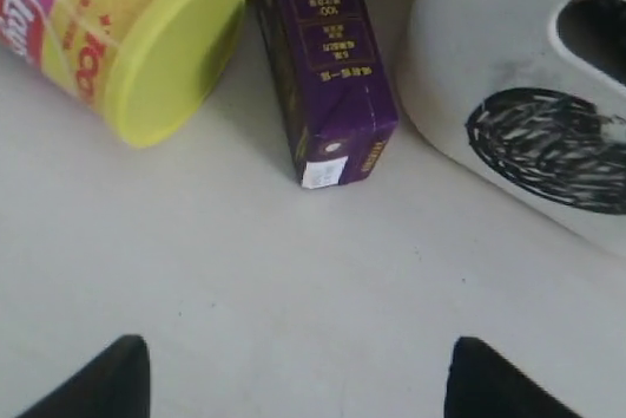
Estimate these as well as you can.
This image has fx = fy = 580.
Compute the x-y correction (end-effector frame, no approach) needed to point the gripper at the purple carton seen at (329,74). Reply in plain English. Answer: Needs 0.009 metres right and 0.049 metres up to point at the purple carton.
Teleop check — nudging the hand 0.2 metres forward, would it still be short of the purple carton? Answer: No.
